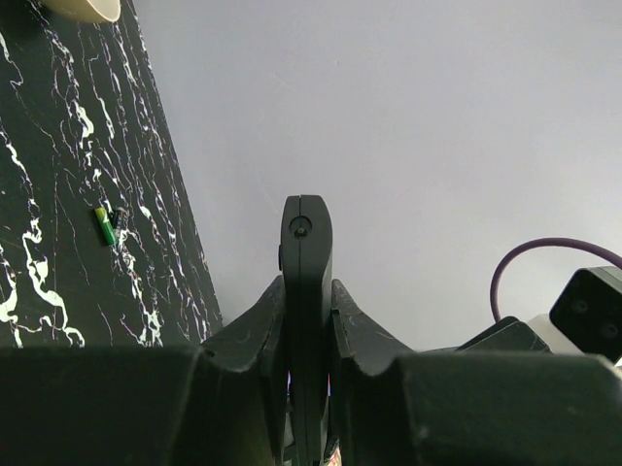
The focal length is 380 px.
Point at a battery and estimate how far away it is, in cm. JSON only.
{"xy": [102, 216], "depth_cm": 41.3}
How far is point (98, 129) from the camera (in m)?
0.46
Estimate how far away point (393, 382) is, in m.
0.04
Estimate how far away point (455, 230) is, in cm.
77.2
